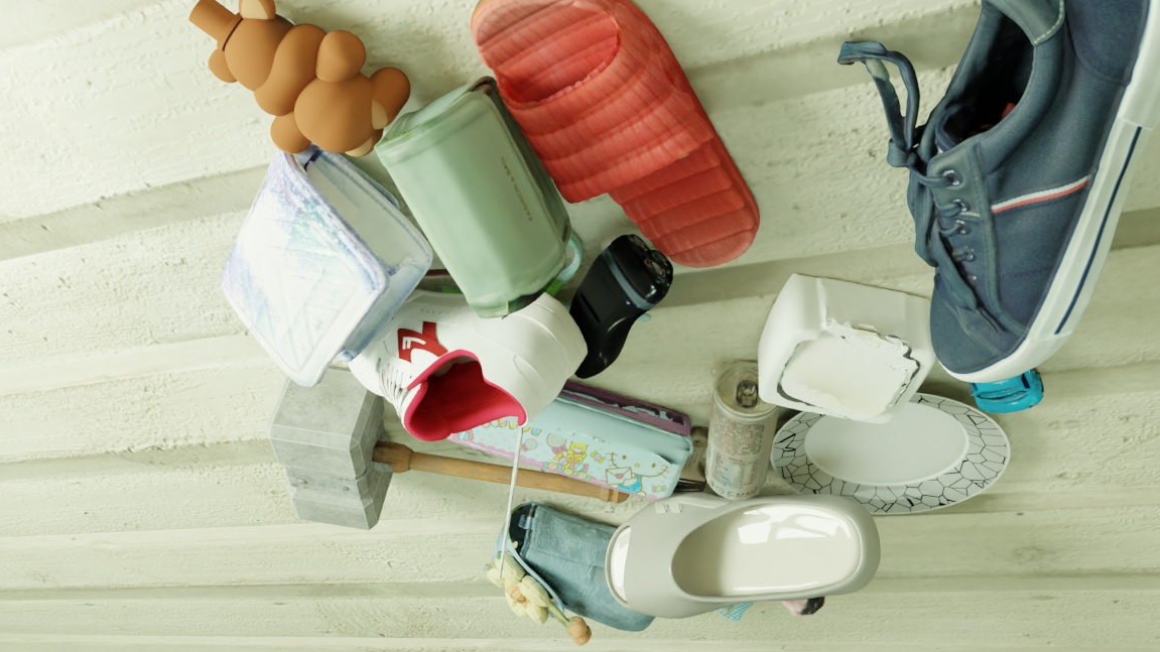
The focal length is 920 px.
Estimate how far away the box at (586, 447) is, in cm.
80.4
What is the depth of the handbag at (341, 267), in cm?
67.1
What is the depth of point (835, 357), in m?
0.613
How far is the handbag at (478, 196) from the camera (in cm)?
55.8
